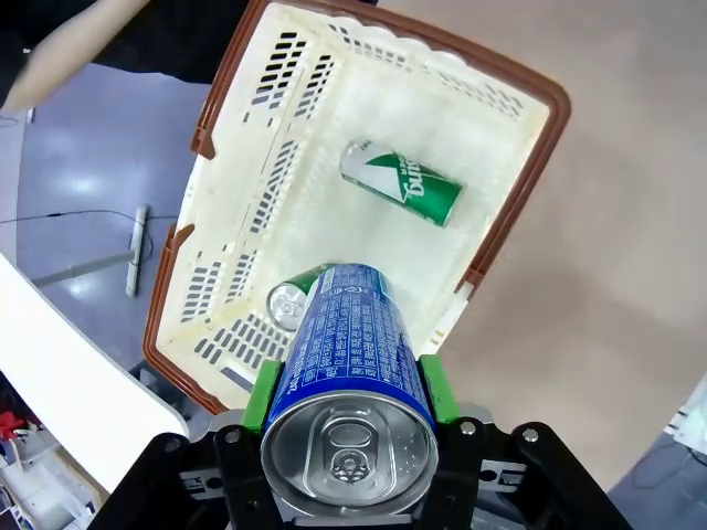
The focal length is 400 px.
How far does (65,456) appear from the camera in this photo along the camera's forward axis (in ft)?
8.496

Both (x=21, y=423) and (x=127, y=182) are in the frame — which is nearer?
(x=127, y=182)

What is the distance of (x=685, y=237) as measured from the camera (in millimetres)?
352

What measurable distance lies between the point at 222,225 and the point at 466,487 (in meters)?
0.375

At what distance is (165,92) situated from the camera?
155.8 cm

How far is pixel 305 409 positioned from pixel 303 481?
26 mm

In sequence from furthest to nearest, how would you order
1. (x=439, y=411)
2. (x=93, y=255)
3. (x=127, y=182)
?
1. (x=93, y=255)
2. (x=127, y=182)
3. (x=439, y=411)

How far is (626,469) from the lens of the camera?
1.410 ft

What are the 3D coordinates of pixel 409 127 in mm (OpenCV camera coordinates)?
(66, -168, 441)

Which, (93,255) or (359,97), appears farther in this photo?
(93,255)

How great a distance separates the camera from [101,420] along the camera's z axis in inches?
33.80

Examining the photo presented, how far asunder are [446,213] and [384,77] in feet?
0.598

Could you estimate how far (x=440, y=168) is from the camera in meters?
0.440

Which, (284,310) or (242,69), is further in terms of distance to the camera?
(284,310)

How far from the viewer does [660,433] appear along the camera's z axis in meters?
0.404

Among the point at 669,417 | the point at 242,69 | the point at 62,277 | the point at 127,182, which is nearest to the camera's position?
the point at 242,69

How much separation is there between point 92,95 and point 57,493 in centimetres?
308.1

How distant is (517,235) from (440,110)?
167 mm

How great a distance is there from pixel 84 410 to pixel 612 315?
1.191 m

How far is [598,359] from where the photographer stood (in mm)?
421

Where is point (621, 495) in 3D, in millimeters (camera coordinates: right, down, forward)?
(1155, 955, 1248)

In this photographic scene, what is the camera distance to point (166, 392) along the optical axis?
77.98 inches

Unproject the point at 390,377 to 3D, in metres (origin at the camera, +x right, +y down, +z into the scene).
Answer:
(0.011, 0.030, 0.112)
